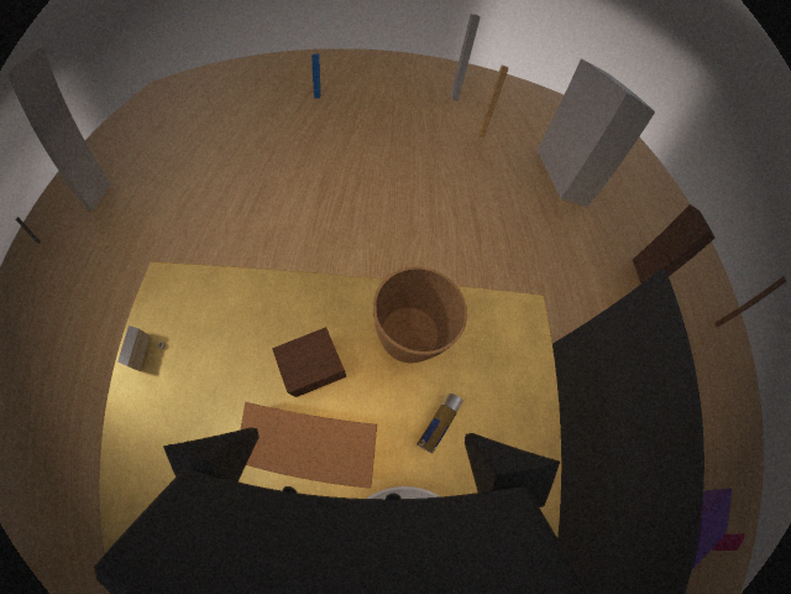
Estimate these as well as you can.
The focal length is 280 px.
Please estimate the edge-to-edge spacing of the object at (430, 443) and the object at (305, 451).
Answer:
5 cm.
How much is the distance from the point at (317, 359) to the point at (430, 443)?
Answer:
15 cm.
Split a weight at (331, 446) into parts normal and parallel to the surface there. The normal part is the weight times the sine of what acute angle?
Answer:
90 deg.
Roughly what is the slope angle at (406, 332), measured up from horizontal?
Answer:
0 deg.
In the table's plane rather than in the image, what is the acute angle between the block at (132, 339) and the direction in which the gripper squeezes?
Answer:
84 deg.
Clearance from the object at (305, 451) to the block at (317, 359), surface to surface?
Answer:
2 cm.
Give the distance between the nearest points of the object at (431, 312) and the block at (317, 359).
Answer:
5 cm.
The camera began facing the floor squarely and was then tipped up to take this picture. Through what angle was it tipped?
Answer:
28 deg.
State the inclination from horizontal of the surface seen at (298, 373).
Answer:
0 deg.
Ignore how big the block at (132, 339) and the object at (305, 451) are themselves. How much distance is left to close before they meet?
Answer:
21 cm.
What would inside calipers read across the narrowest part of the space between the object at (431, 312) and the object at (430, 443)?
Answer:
5 cm.
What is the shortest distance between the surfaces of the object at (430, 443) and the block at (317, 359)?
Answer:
11 cm.
